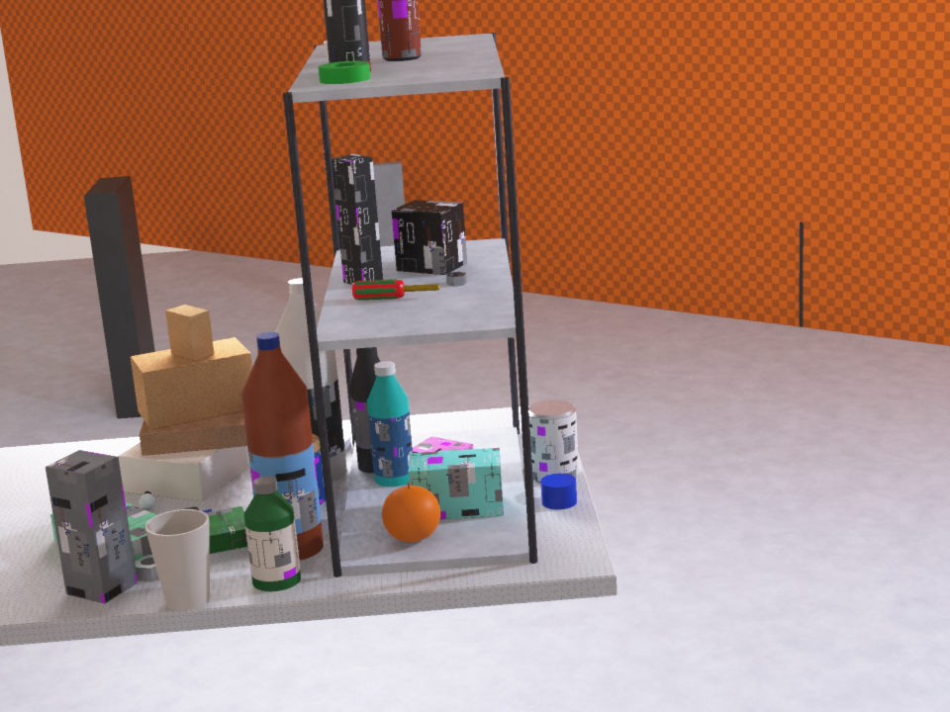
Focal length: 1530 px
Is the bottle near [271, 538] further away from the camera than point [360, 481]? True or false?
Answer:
False
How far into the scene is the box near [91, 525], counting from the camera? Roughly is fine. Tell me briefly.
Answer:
The box near [91, 525] sits about 2.0 m away.
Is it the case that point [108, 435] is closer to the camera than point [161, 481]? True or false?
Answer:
False
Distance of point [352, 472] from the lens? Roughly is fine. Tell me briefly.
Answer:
2.3 m or so.
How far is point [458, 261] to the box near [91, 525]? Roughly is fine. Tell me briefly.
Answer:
Looks like 0.6 m.
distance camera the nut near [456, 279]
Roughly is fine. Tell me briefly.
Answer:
It's about 2.1 m away.
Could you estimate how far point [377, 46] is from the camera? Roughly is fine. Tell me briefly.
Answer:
Close to 2.2 m.
